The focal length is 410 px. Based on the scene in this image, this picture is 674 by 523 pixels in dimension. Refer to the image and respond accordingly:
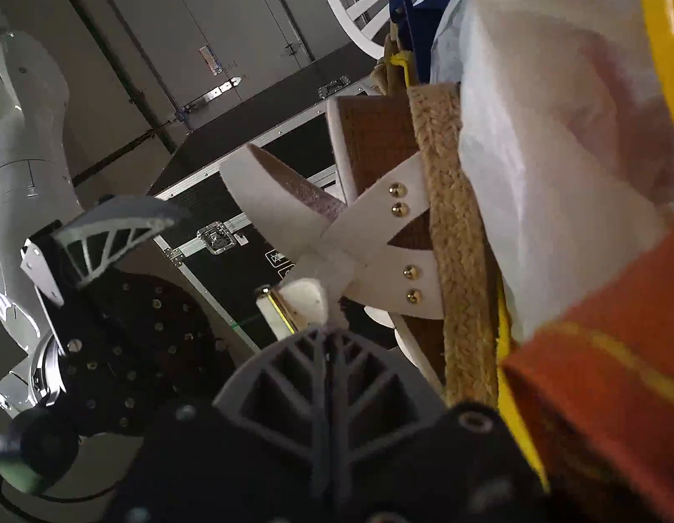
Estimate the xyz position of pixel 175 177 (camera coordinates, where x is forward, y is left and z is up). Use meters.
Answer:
(1.310, 0.539, 0.275)

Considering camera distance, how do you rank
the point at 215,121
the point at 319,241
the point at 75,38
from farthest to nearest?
the point at 75,38
the point at 215,121
the point at 319,241

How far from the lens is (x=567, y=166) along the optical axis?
75mm

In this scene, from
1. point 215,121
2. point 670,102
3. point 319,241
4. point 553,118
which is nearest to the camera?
point 670,102

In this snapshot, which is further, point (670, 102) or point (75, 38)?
point (75, 38)

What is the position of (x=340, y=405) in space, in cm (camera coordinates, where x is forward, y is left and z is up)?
(8.8, -0.1, -3.1)

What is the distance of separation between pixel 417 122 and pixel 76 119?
3200 millimetres

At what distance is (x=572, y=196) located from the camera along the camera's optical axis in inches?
2.96

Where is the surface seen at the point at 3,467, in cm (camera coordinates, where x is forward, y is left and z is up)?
(15.6, 14.9, -9.6)

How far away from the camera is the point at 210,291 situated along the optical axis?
1.484m

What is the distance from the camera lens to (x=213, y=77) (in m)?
2.888

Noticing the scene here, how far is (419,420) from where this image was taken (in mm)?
81

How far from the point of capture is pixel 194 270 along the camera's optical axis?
142.9cm

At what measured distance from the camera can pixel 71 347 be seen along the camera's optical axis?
0.173 meters

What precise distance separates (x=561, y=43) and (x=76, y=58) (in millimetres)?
3422

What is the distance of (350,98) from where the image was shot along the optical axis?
0.173 m

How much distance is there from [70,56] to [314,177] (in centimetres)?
250.1

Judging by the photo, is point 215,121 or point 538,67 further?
point 215,121

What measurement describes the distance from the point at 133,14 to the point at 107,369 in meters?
3.311

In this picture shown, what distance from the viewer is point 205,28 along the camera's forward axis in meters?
2.693

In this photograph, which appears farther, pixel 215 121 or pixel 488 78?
pixel 215 121

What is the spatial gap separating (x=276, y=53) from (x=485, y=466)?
323.1 cm

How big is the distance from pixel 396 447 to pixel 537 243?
4.7 cm
